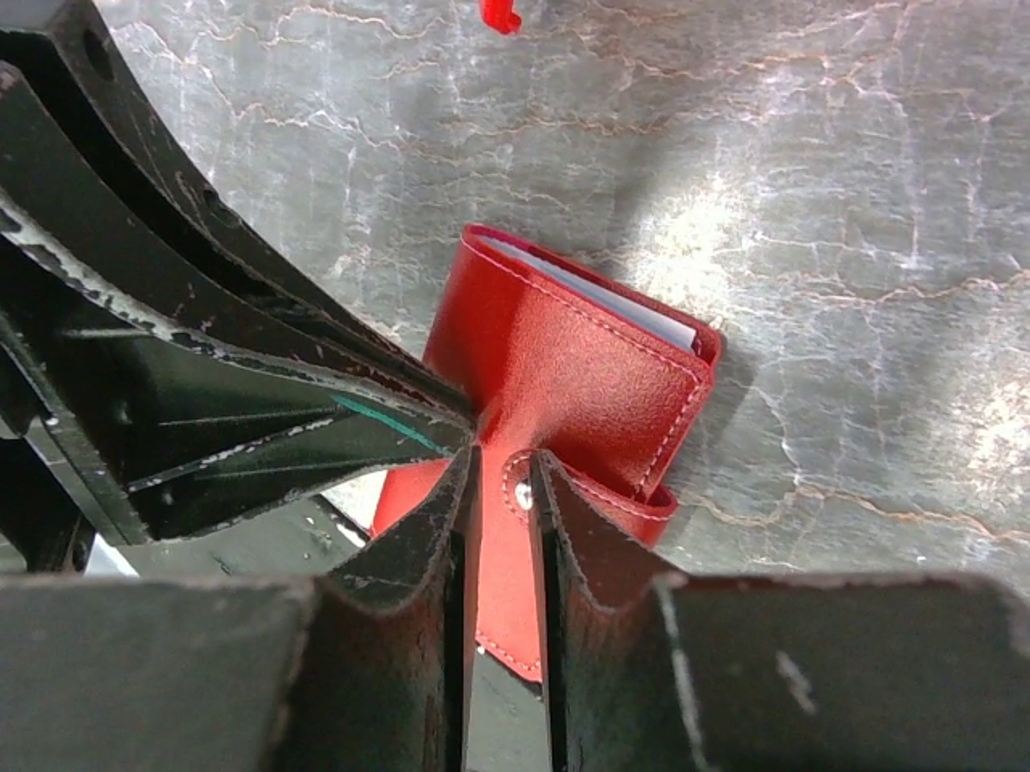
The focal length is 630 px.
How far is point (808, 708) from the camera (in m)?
0.030
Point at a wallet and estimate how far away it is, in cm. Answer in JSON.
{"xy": [573, 365], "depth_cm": 15.3}
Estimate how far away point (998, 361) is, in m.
0.123
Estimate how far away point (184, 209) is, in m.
0.119
